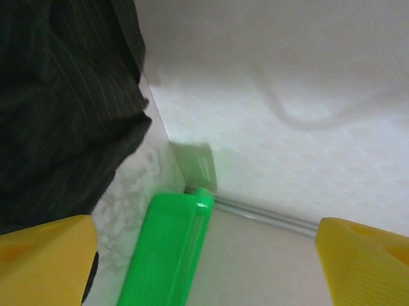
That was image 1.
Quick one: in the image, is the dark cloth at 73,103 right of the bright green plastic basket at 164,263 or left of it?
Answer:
Left.
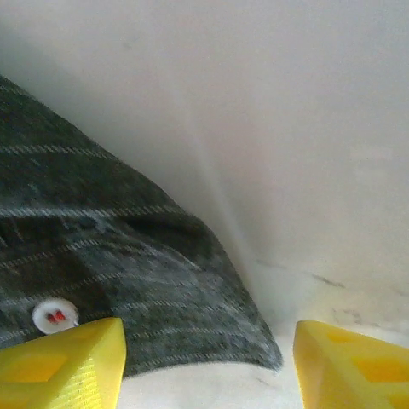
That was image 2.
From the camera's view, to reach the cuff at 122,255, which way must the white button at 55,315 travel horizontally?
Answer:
Right.
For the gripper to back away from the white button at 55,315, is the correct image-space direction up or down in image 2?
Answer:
Down.
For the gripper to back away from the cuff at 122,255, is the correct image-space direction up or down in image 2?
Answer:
Down.
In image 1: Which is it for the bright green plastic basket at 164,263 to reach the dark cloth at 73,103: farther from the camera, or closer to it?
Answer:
Closer.
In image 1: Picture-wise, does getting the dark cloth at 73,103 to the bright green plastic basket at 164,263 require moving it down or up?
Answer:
Down.
